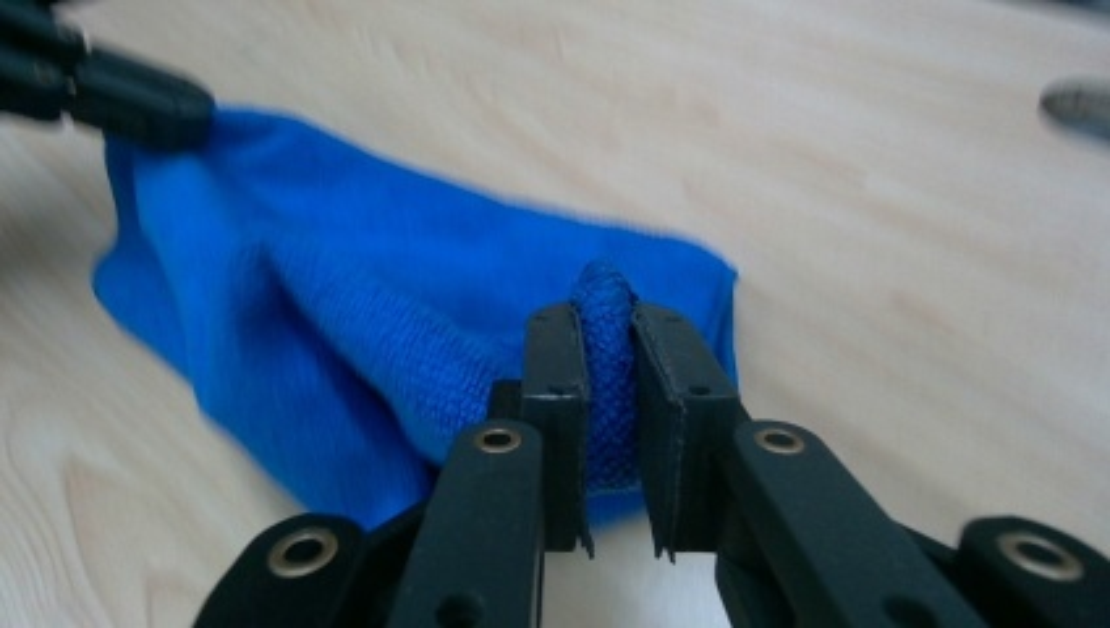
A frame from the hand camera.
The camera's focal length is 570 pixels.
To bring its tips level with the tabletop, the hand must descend 7.4 centimetres.
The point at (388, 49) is 0.0 centimetres above the tabletop.
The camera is 16.9 centimetres above the tabletop.
